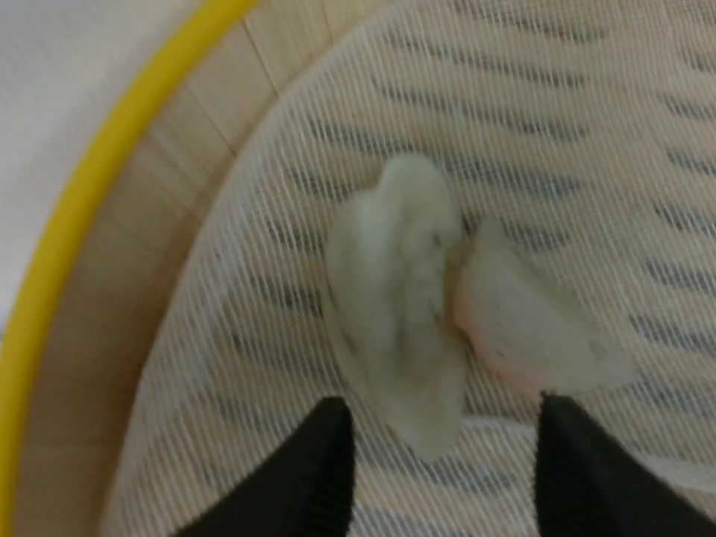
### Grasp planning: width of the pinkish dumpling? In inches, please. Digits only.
1.0

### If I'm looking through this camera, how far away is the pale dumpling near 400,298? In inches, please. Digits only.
5.7

